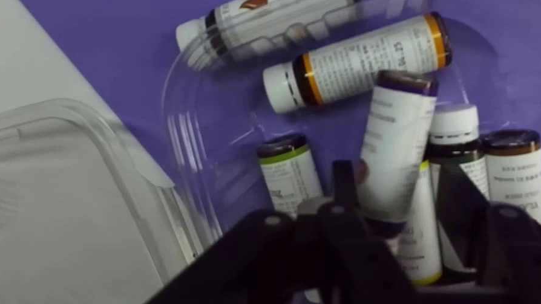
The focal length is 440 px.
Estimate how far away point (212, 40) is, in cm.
18.5
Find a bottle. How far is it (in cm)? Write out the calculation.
Position in the image: (330, 74)
Edges: (266, 92), (448, 36)
Apparent size = √((448 - 266)² + (92 - 36)²) = 190 px
Real size ≈ 7.7 cm
Depth = focal length · real size / apparent size = 440 · 7.7 / 190 = 17.8 cm
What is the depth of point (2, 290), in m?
0.244
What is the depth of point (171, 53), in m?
0.208
